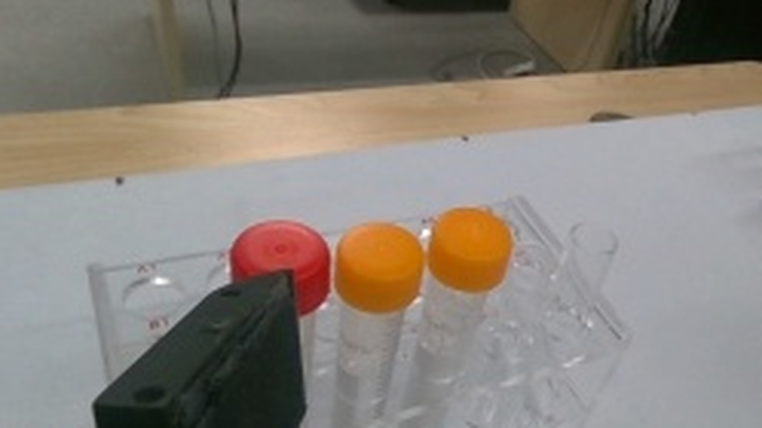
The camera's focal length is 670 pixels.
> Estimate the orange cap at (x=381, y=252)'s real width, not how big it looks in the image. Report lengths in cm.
2 centimeters
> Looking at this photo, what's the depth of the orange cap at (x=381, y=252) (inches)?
6 inches
